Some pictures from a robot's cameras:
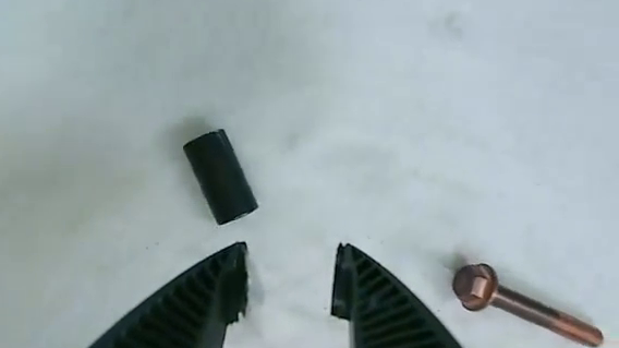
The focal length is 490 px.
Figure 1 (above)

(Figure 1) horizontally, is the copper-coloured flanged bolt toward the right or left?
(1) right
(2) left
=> (1) right
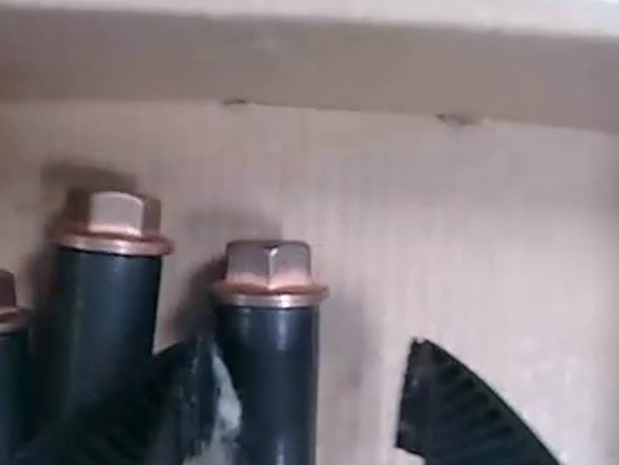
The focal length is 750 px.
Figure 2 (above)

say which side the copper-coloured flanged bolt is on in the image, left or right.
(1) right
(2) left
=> (2) left
